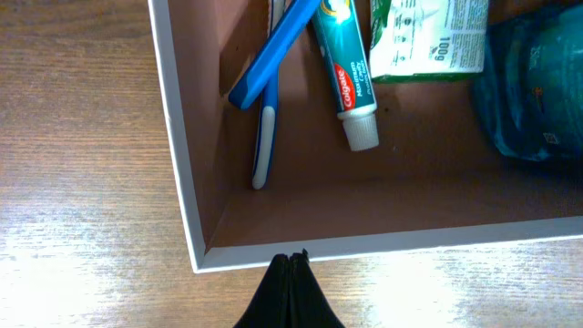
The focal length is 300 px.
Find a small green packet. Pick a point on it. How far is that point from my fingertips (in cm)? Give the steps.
Where the fingertips would meet: pixel (289, 269), depth: about 9.5 cm
Small green packet: pixel (428, 32), depth: about 14.1 cm
Ahead = object depth - fingertip depth = 14.1 - 9.5 = 4.6 cm
Right of the fingertips: about 6.6 cm
Down from the fingertips: about -9.7 cm
Total distance = sqrt(ahead^2 + right^2 + down^2) = sqrt(4.6^2 + 6.6^2 + (-9.7)^2) = 12.6 cm
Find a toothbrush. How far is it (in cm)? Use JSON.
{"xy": [268, 113], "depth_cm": 16.6}
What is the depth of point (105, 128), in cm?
17.3
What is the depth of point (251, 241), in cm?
10.8
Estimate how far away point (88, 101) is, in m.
0.17
